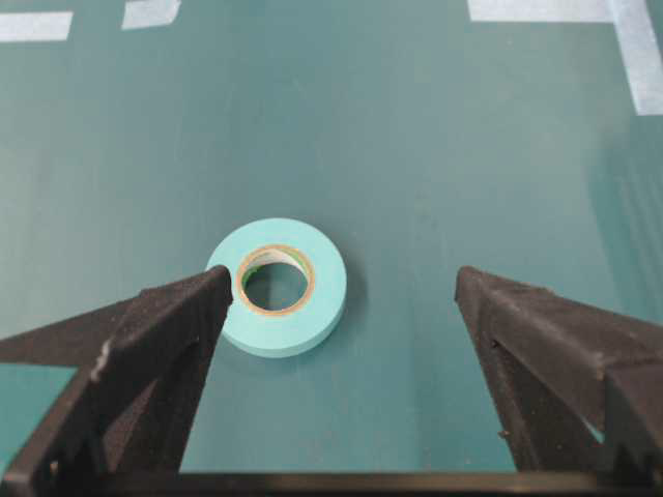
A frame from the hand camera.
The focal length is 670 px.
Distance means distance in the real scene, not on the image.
est. distance point 221,373 to point 471,221 - 4.6 inches
direct distance point 438,88–point 414,40 - 1.2 inches
measured depth of point 478,275 - 5.5 inches
point 604,114 z-depth - 11.8 inches
point 414,40 depth (from camera) - 12.5 inches
estimated depth of point 471,221 - 10.9 inches
camera proximity point 221,373 vs point 438,88 - point 221,373
point 120,146 depth (from camera) - 11.5 inches
